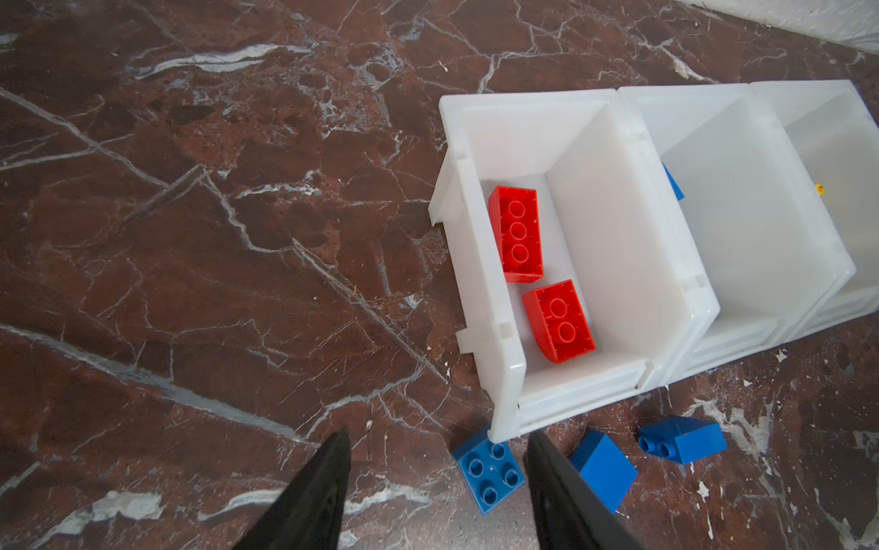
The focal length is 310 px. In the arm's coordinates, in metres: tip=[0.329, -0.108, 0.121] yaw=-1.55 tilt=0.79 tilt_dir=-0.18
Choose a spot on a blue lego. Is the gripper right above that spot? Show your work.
Blue lego: pixel (490, 469)
Going straight down, the gripper lands at: (400, 413)
Gap right in the image ≈ 0.052 m
Gap up in the image ≈ -0.028 m
Image right, in the arm's axes = (cos(yaw), sin(yaw)) = (cos(-1.55), sin(-1.55)) = (0.021, -1.000)
Image up, in the arm's axes = (-sin(yaw), cos(yaw)) = (1.000, 0.021)
Move = gap right × image right + gap up × image up = 0.052 × (0.021, -1.000) + (-0.028) × (1.000, 0.021) = (-0.027, -0.053) m
Goal = tip + move = (0.329, -0.108) + (-0.027, -0.053) = (0.302, -0.161) m
Distance to move = √((-0.027)² + (-0.053)²) = 0.059 m
Lined up (within 0.02 m)? 0.059 ≥ 0.02, so no
